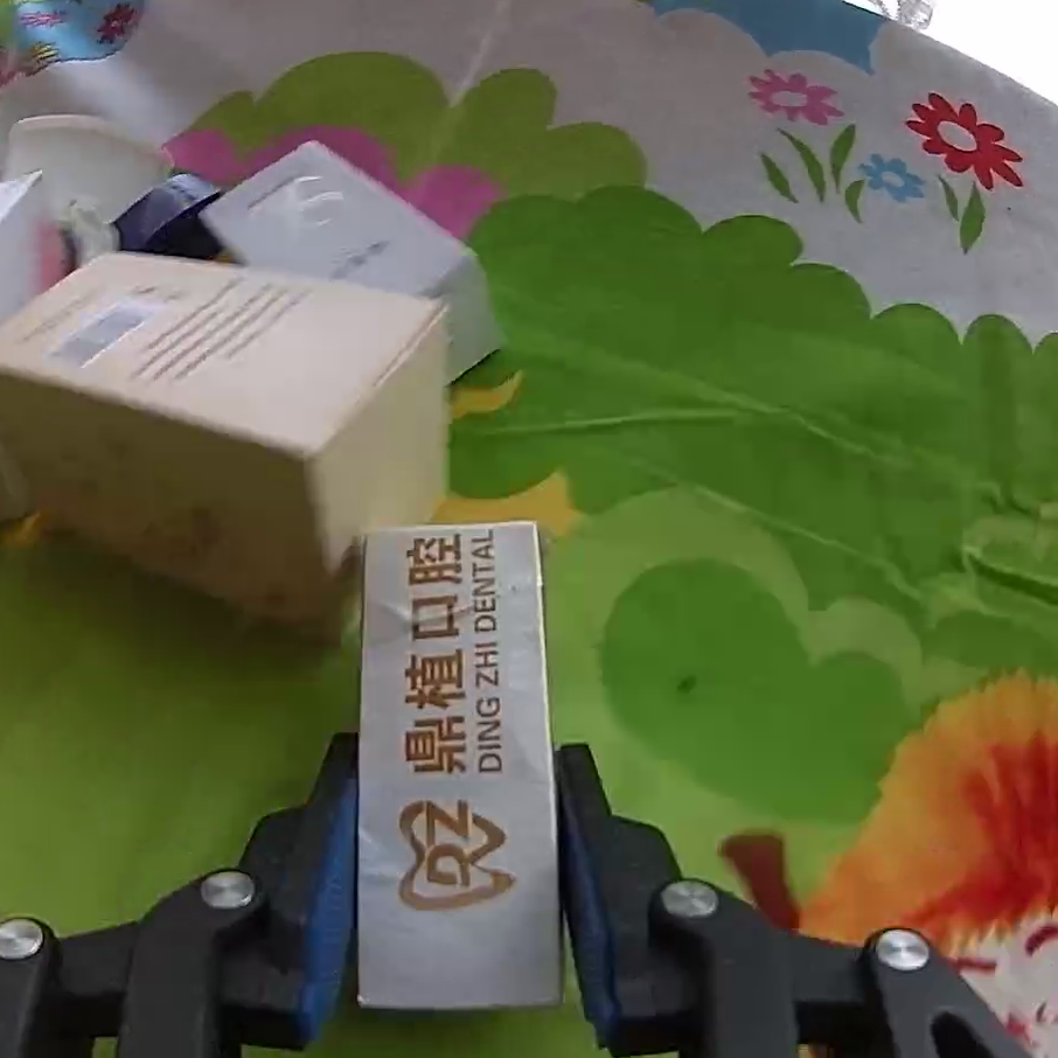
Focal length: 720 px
If the paper cup were shoved to the left across the picture, would it head toward the edge or the middle?
=> the edge
If the robot turned its wrist camera as little as possible so that the paper cup ended up dead centre, would it turn left or right?
=> left
